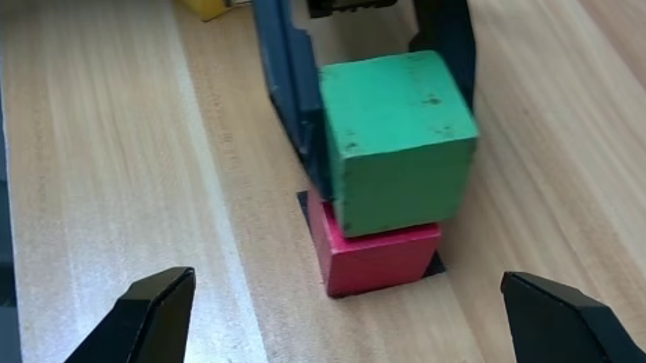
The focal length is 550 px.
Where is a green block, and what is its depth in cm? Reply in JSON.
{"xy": [400, 124], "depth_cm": 15.9}
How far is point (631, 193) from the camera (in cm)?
24.8
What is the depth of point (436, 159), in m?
0.16
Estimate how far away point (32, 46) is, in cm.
28.6
